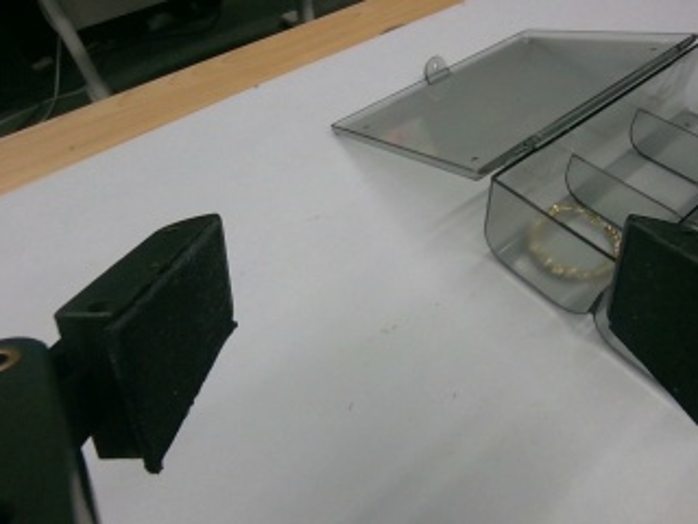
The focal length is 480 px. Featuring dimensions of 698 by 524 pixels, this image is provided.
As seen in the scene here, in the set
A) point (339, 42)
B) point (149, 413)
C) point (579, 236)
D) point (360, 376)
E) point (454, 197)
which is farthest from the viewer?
point (339, 42)

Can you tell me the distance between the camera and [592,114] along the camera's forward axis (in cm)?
22.7

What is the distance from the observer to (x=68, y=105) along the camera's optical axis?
1.607 metres

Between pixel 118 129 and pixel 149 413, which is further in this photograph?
pixel 118 129

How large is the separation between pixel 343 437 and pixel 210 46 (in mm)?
1898

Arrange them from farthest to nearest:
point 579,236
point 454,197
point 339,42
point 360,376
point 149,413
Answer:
point 339,42 > point 454,197 > point 360,376 > point 579,236 > point 149,413

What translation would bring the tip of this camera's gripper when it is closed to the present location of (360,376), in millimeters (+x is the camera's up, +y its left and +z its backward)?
(-46, 13, -88)

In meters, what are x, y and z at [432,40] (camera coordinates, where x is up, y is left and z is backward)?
(0.178, -0.068, -0.375)

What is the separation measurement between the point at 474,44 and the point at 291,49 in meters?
0.162

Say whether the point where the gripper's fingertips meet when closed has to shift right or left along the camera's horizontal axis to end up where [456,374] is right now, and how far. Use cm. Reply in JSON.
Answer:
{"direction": "right", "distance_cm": 2.6}

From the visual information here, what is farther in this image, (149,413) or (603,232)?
(603,232)

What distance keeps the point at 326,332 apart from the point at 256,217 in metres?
0.087

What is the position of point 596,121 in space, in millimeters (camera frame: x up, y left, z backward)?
(72, -126, -232)

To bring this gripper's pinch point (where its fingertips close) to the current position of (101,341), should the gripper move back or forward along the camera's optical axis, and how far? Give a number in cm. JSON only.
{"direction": "back", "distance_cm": 4.2}

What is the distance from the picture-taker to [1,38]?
1425 mm

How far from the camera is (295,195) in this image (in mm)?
272

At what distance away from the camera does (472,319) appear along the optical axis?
0.678 feet

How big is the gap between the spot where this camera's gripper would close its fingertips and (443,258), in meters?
0.123

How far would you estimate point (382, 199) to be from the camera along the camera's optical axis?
261mm

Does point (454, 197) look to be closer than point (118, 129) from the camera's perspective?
Yes

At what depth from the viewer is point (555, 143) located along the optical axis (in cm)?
21.8

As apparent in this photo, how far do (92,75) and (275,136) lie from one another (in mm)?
1511

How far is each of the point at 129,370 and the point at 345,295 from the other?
0.156 meters

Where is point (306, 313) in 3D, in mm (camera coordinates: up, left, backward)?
(-24, 19, -221)

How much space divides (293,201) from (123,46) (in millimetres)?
1952

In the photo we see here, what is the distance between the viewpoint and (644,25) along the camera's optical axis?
0.359m

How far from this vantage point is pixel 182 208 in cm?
27.9
